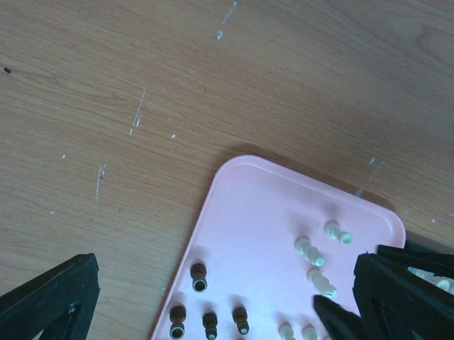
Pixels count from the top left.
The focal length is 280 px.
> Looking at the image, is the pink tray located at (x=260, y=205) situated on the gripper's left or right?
Right
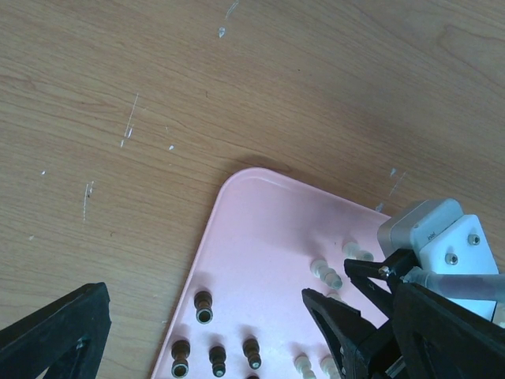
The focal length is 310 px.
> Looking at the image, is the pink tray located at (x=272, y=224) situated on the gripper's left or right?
Right
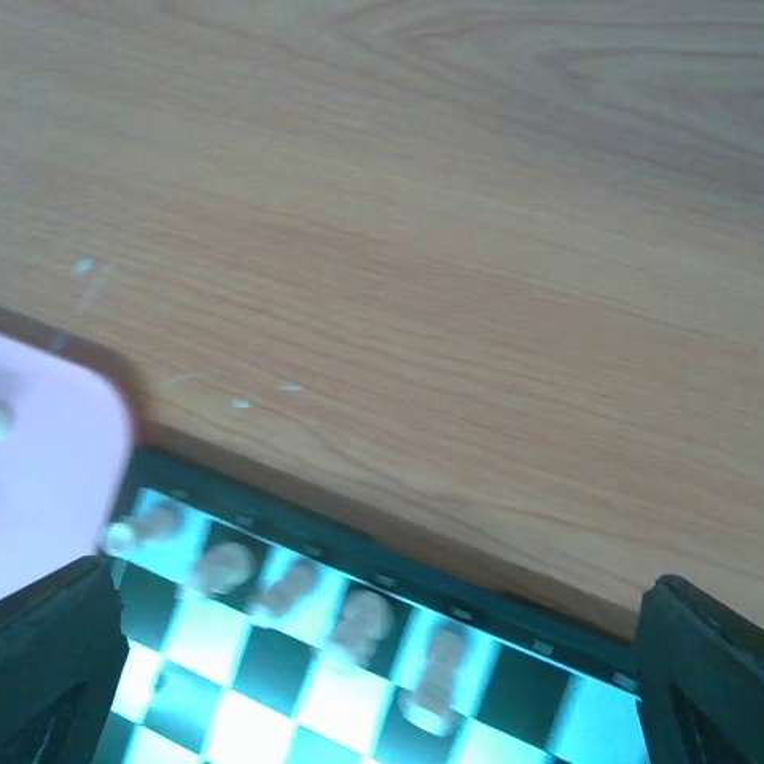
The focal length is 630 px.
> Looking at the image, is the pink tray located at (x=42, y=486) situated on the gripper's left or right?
Left
